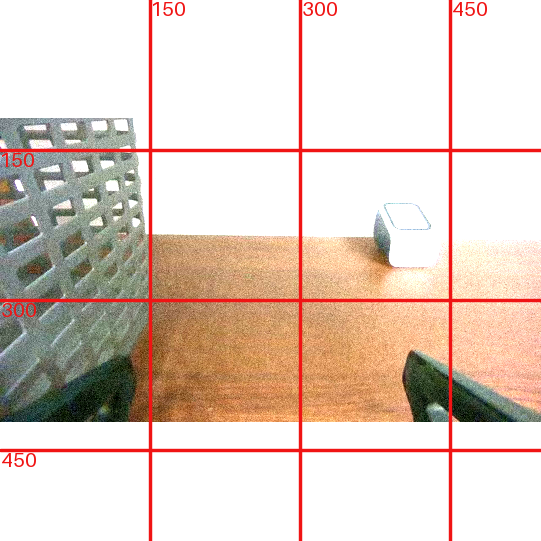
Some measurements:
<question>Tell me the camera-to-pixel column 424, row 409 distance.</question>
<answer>84 mm.</answer>
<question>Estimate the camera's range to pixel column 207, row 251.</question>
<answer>About 540 mm.</answer>
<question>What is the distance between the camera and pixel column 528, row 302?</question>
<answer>Close to 394 mm.</answer>
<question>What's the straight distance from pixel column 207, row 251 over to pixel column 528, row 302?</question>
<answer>About 525 mm, straight-line.</answer>
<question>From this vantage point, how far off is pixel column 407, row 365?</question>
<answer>94 mm.</answer>
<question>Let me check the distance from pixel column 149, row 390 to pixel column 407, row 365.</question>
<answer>259 mm or so.</answer>
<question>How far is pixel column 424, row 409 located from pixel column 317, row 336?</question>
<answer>Just about 256 mm.</answer>
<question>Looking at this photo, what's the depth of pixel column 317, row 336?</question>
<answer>About 336 mm from the camera.</answer>
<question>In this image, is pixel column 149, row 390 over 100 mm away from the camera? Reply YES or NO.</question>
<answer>YES</answer>
